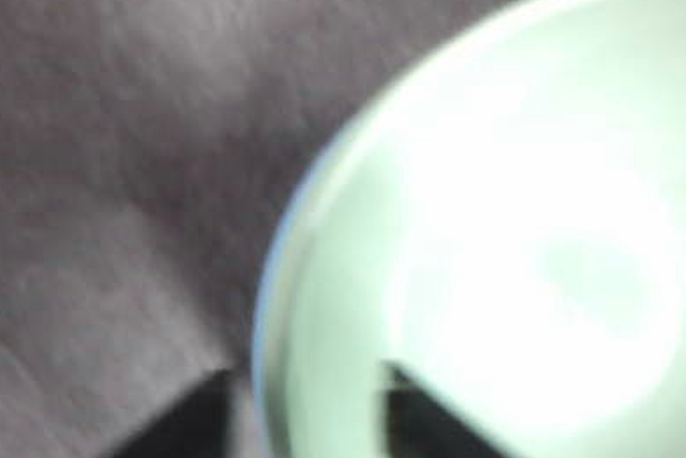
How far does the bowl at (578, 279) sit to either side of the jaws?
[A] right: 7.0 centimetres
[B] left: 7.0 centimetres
A
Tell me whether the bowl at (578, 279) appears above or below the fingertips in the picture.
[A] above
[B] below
A
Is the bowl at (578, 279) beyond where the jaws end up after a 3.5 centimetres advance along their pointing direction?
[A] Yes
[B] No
A
